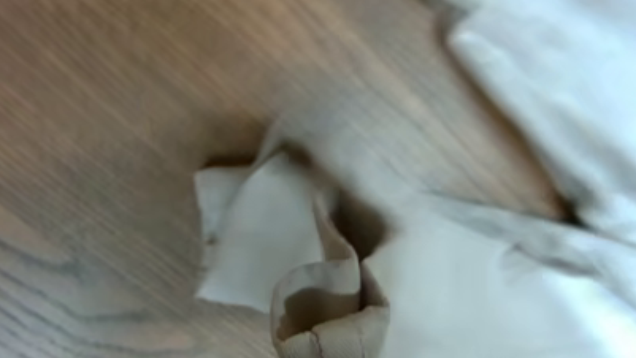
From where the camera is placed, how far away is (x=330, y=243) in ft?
0.816

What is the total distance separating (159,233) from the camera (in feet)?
0.786

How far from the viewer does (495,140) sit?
10.00 inches

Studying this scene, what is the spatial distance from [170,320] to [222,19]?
0.461 feet

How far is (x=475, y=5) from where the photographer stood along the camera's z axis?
246mm

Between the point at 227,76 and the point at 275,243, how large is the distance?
0.258ft

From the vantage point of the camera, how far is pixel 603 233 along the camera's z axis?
10.34 inches

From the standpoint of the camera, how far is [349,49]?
0.793 ft

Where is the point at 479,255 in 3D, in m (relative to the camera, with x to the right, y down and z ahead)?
(0.083, 0.040, 0.259)

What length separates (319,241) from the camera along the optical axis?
0.247m

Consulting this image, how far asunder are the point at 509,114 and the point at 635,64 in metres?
0.072

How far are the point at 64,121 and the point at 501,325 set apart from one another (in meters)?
0.235

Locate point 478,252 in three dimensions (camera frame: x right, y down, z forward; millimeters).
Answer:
(82, 38, 259)

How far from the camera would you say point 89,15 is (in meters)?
0.227

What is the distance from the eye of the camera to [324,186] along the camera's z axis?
24.6 cm

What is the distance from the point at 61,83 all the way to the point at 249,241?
106mm

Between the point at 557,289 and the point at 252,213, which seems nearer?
the point at 252,213

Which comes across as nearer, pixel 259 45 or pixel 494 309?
pixel 259 45

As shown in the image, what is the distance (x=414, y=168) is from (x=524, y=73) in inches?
2.78

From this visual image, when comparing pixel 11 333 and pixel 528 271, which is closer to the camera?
pixel 11 333

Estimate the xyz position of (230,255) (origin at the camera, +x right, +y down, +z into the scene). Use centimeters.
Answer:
(-4.1, 3.6, 24.3)
